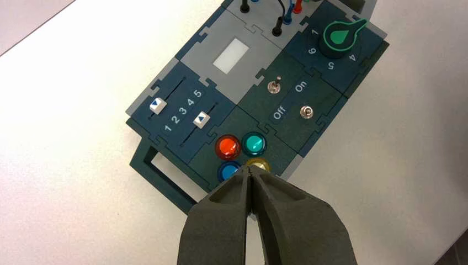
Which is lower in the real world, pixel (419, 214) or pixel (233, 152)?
pixel (419, 214)
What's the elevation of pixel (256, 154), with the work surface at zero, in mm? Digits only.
92
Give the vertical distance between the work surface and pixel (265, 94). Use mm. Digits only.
86
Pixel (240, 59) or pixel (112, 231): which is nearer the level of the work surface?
pixel (112, 231)
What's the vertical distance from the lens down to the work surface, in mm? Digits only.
390
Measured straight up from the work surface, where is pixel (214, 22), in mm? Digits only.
85
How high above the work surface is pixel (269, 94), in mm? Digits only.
86
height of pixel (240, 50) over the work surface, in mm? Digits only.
85
